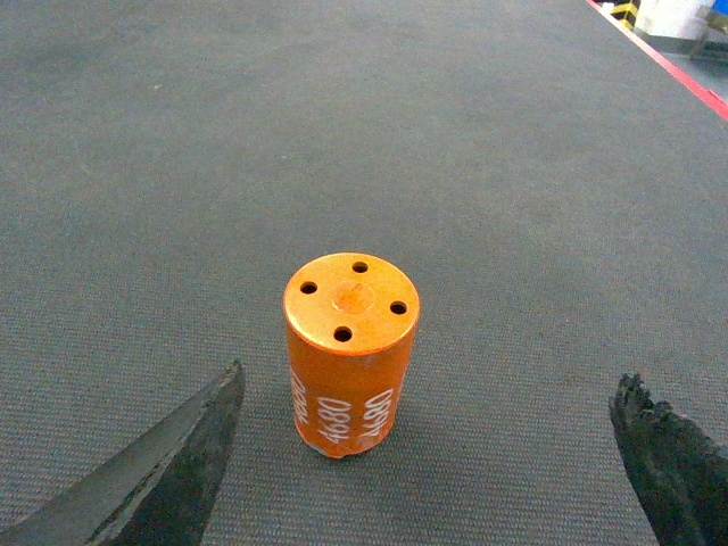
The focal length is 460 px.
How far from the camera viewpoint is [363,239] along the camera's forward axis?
296mm

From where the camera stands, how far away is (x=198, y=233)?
0.29 m

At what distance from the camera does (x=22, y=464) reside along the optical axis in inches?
7.01

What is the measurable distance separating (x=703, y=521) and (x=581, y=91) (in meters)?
0.58

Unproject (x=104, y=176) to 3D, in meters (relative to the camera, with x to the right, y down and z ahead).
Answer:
(-0.193, -0.076, 0.324)

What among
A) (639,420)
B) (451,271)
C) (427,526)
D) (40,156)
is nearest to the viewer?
(639,420)

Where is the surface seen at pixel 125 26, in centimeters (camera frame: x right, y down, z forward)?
(-31.8, -32.9, 58.1)

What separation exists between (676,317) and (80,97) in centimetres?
51.1

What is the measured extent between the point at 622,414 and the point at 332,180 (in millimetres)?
283

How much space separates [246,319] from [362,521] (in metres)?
0.12

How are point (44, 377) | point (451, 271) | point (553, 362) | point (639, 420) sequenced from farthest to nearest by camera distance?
1. point (451, 271)
2. point (553, 362)
3. point (44, 377)
4. point (639, 420)

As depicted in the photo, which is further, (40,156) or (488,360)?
(40,156)

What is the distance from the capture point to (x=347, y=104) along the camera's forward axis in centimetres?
45.8

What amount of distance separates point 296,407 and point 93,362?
10.7cm

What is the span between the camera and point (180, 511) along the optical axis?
7.7 centimetres

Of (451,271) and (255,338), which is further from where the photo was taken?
(451,271)

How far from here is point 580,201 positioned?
1.170 ft

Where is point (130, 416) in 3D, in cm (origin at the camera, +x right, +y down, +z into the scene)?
(-10.5, 5.8, 19.6)

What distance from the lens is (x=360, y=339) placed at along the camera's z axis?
0.452ft

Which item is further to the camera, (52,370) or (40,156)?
(40,156)

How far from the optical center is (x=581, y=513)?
18.3 centimetres

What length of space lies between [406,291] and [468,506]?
0.310 ft

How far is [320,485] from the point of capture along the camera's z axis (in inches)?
7.19
